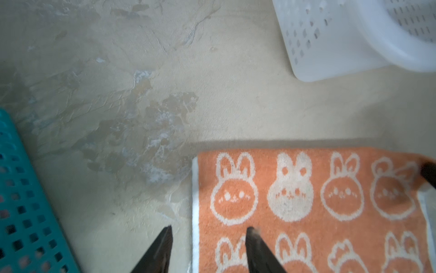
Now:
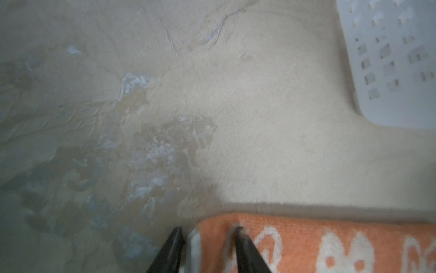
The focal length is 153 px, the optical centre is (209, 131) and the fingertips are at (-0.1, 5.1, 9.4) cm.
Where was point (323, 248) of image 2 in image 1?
[279, 161]
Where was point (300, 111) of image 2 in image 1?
[254, 80]
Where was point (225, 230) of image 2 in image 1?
[212, 160]
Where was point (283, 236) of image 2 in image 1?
[253, 156]
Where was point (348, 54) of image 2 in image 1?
[282, 37]
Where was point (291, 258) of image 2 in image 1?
[261, 171]
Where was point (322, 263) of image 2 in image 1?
[280, 172]
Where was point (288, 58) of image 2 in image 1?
[243, 46]
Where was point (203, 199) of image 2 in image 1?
[194, 143]
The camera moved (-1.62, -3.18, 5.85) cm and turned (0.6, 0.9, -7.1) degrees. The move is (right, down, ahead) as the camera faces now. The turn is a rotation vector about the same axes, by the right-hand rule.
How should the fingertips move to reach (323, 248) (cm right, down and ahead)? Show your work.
In image 1: (279, 161)
Lens distortion: small
With the camera's turn undone = (279, 161) rotated by (-0.6, -0.9, 7.1) degrees = (272, 171)
Disparity in y = 171 - 248 = -77 px
Pixels from centre = 171 - 131 = 40 px
Depth = (focal length * move down - pixels from centre * move ahead) / disparity = (153 * (-3.18) - 40 * 5.85) / (-77) = (-486.54 - 234) / (-77) = -720.54 / (-77) = 9.4 cm
Right of the camera: about 7.0 cm
Down from the camera: about 6.7 cm
Offset = (right, down, depth) - fingertips = (7.0, 6.7, 9.4) - (-0.1, 5.1, 9.4) = (7.1, 1.6, 0.0) cm
Between the fingers? no
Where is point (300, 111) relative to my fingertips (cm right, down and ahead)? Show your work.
In image 1: (254, 80)
Lens distortion: small
With the camera's turn undone = (254, 80) rotated by (-0.6, -0.9, 7.1) degrees = (257, 88)
Disparity in x = 257 - 300 = -43 px
Pixels from centre = 257 - 209 = 48 px
Depth = (focal length * move right - pixels from centre * move ahead) / disparity = (153 * (-1.62) - 48 * 5.85) / (-43) = (-247.86 - 280.8) / (-43) = -528.66 / (-43) = 12.3 cm
Right of the camera = (x - centre x) * depth / focal length = (300 - 209) * 12.3 / 153 = 7.3 cm
Down from the camera = (y - centre y) * depth / focal length = (111 - 131) * 12.3 / 153 = -1.6 cm
Offset = (right, down, depth) - fingertips = (7.3, -1.6, 12.3) - (-0.1, 5.1, 9.4) = (7.4, -6.7, 2.9) cm
Between the fingers? no
